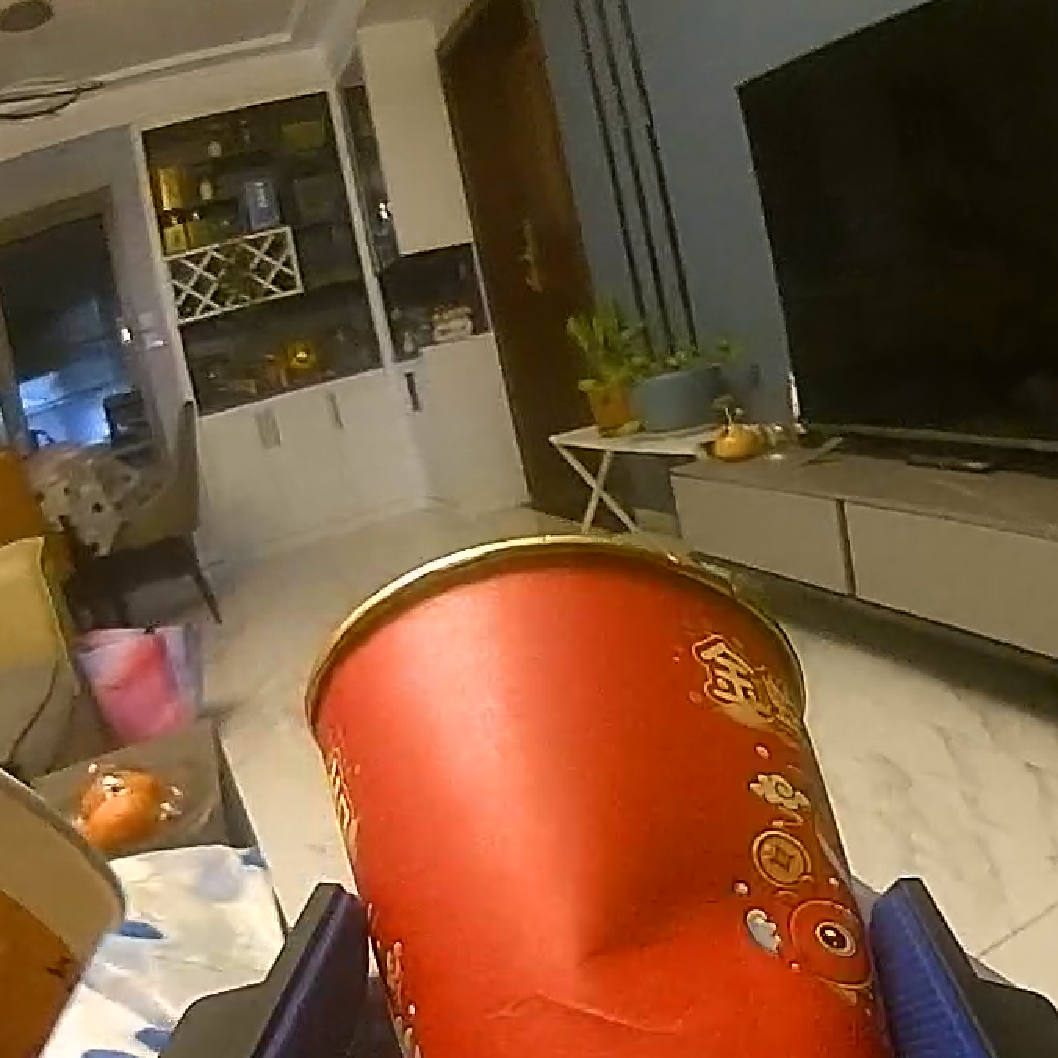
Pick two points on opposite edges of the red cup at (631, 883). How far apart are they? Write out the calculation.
True size ≈ 5.6 cm
Edges: (377, 954), (833, 828)
Apparent size = √((833 - 377)² + (954 - 828)²) = 473 px
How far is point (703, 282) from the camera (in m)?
2.657
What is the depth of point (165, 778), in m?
0.854
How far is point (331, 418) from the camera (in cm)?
470.3
